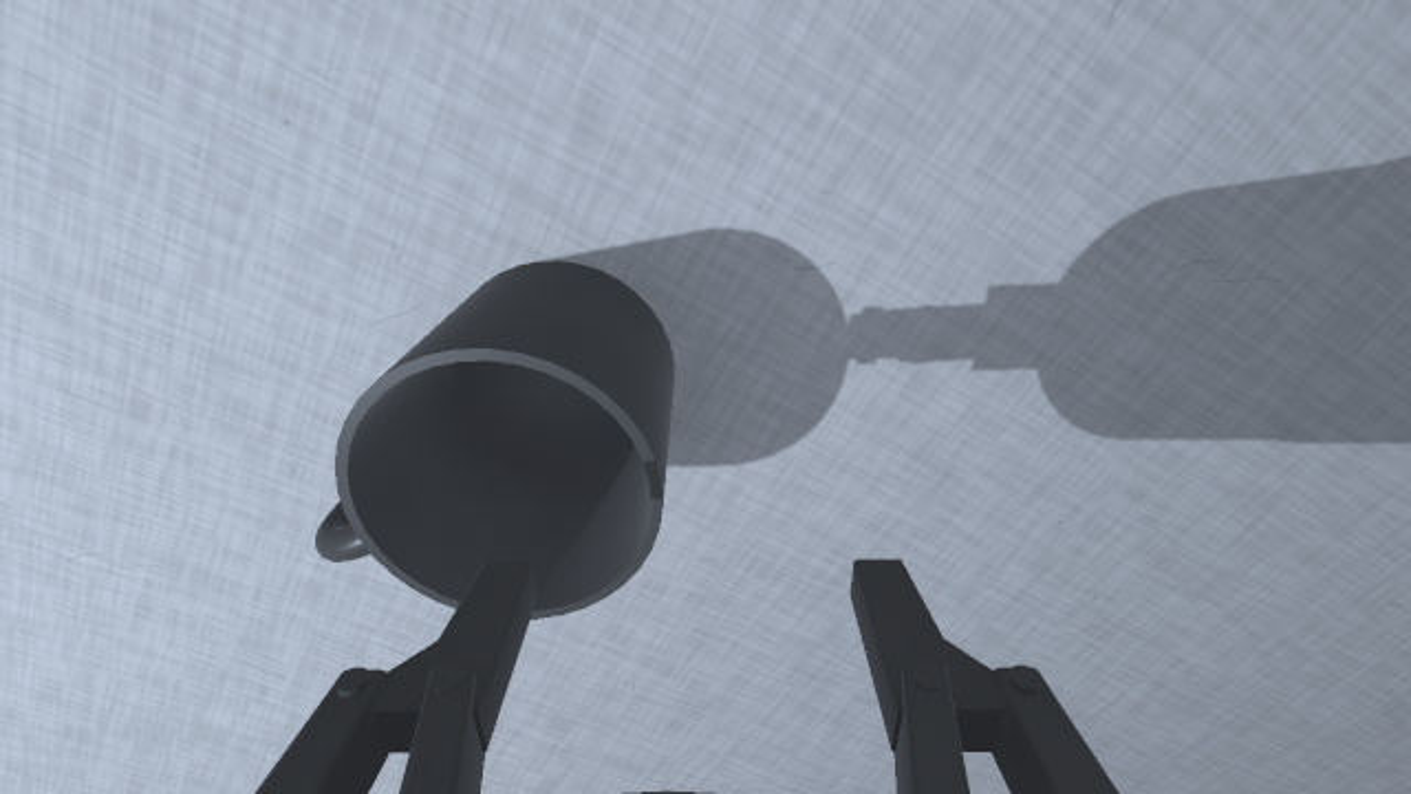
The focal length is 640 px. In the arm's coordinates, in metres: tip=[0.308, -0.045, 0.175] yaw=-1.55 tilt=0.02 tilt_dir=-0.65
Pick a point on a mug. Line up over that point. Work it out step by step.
Mug: at (514, 442)
Where the gripper would land: (696, 362)
Offset right in the picture ≈ -0.070 m
Offset up in the picture ≈ -0.030 m
Picture right, in the arm's axes = (cos(yaw), sin(yaw)) = (cos(-1.55), sin(-1.55)) = (0.021, -1.000)
Picture up, in the arm's axes = (-sin(yaw), cos(yaw)) = (1.000, 0.021)
Move = offset right × picture right + offset up × picture up = -0.070 × (0.021, -1.000) + (-0.030) × (1.000, 0.021) = (-0.031, 0.069) m
Goal = tip + move = (0.308, -0.045) + (-0.031, 0.069) = (0.277, 0.024) m
Length of the move = √((-0.031)² + 0.069²) = 0.076 m
Lined up to begin with (within 0.02 m)? 0.076 ≥ 0.02, so no
